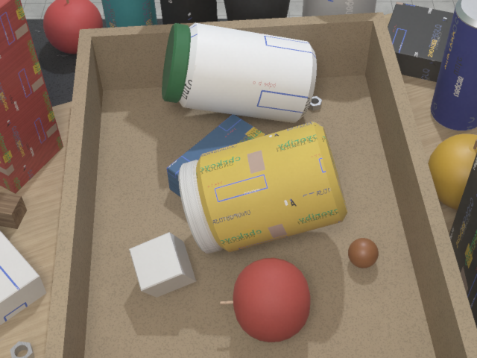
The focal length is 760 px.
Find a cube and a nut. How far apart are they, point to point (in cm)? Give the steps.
Cube: at (162, 265), depth ≈ 60.2 cm
Nut: at (20, 347), depth ≈ 60.4 cm
Offset across the image ≈ 13.1 cm
Depth offset = 60.4 - 60.2 = 0.2 cm
Distance = √(offset across the image² + depth offset²) = √(13.1² + 0.2²) = 13.1 cm
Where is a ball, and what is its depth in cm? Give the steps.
Pixel: (363, 253)
Edges: (352, 242), (374, 264)
Apparent size = √((374 - 352)² + (264 - 242)²) = 31 px
Physical size ≈ 2.5 cm
Depth = focal length · physical size / apparent size = 760 · 2.5 / 31 = 61.3 cm
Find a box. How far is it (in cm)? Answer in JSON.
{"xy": [419, 39], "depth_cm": 79.6}
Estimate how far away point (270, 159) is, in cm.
58.1
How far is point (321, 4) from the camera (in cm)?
76.0
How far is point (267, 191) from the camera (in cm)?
57.6
